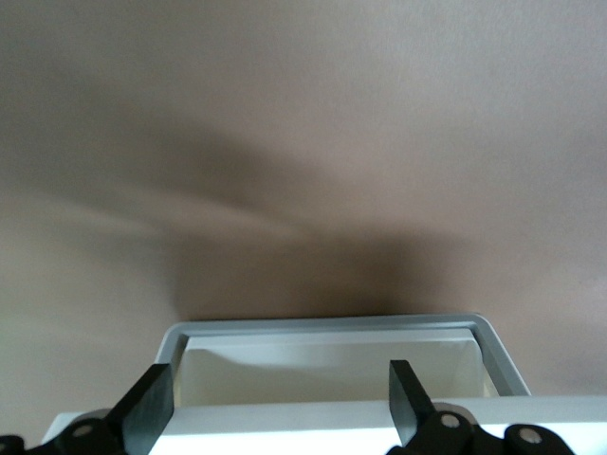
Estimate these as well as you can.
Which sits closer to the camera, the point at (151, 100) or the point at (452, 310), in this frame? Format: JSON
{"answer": "point at (151, 100)"}
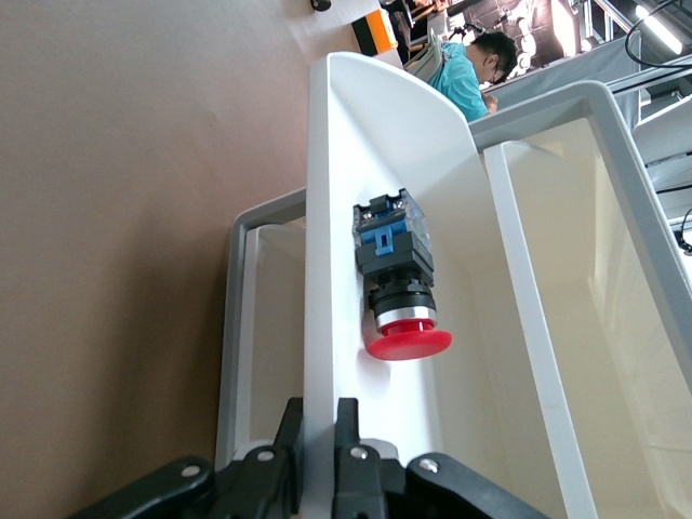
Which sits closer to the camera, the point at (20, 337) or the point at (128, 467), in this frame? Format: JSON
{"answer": "point at (20, 337)"}
